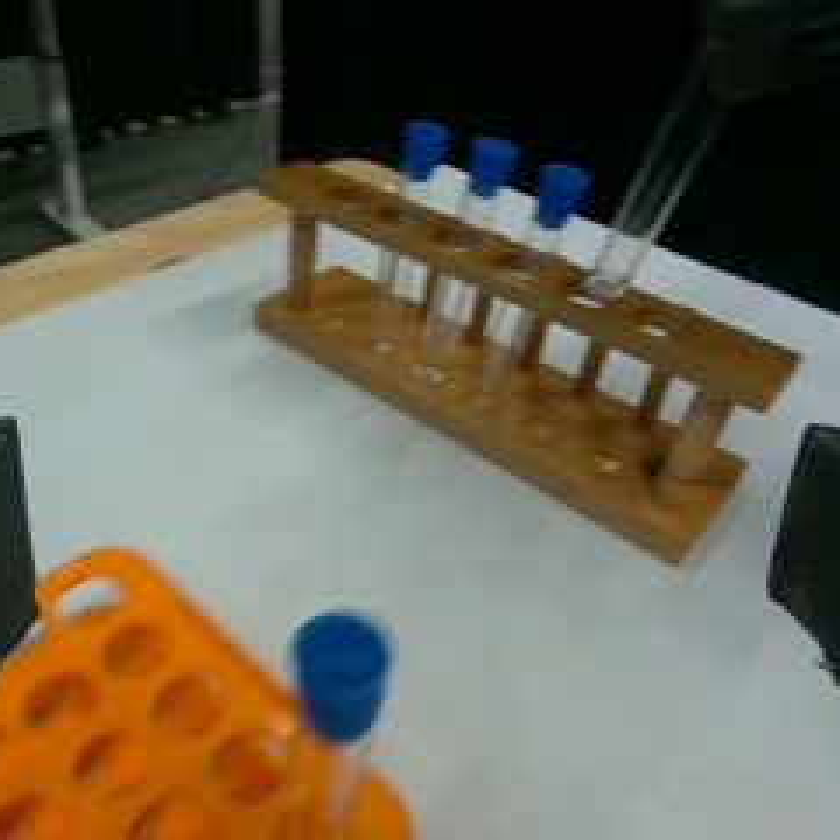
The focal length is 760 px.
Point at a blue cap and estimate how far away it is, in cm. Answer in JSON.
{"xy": [341, 649], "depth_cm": 12.3}
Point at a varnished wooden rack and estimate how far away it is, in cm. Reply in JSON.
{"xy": [645, 474], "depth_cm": 31.9}
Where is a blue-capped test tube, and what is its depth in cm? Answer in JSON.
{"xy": [495, 152], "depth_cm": 29.4}
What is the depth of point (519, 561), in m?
0.30
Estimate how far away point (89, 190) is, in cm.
202.7
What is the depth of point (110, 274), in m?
0.49
